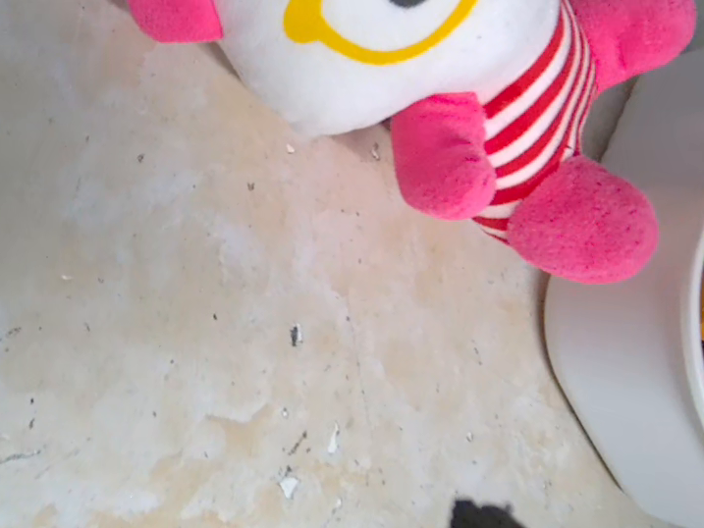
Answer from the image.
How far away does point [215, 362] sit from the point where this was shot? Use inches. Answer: Somewhere near 8.4 in.
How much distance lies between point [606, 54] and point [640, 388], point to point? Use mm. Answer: Somewhere around 133 mm.
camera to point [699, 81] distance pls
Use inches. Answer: Its depth is about 14.8 in.
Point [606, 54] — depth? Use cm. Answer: Point [606, 54] sits about 27.8 cm away.
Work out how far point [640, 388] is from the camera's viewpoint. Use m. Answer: 0.330 m from the camera.
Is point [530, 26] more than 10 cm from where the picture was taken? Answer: yes
